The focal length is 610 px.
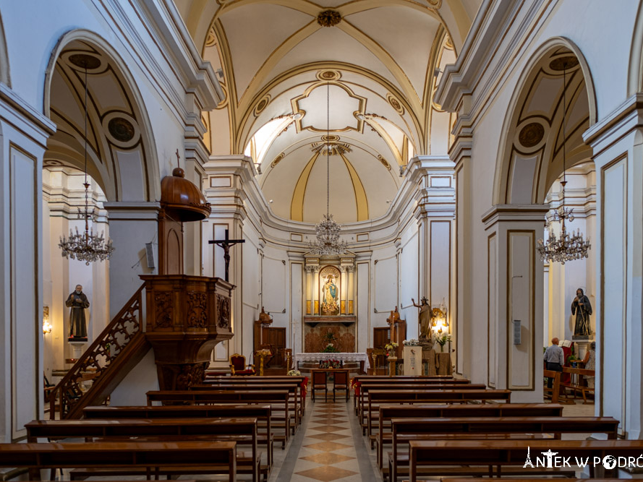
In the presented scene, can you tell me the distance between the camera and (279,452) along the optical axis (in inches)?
295

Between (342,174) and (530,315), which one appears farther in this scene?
(342,174)

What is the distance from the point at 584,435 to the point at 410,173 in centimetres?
1035

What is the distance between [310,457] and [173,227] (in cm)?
423

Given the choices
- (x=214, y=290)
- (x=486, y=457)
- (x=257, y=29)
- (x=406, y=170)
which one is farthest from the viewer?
(x=406, y=170)

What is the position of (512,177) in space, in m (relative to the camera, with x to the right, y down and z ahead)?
(2.75, -0.92, 8.91)

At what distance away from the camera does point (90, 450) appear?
152 inches

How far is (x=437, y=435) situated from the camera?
5.12 m

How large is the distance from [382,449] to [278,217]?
1826 centimetres

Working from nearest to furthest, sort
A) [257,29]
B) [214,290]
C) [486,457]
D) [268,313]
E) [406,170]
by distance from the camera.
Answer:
[486,457] → [214,290] → [257,29] → [406,170] → [268,313]

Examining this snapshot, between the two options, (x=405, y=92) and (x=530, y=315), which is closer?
(x=530, y=315)

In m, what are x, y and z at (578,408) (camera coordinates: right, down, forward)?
(4.78, 3.12, 11.52)

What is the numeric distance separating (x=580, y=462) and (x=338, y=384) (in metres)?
11.0

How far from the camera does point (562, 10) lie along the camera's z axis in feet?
21.7

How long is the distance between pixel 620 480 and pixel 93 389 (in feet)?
19.9

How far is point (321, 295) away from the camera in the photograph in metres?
25.0

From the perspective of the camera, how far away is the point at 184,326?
25.9 ft

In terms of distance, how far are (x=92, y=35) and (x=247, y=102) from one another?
9056 mm

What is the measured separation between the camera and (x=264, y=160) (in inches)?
836

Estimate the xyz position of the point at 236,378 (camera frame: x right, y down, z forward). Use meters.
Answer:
(-1.46, 2.37, 10.57)

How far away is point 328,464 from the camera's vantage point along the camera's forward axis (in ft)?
22.5

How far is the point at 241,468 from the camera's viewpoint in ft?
18.6
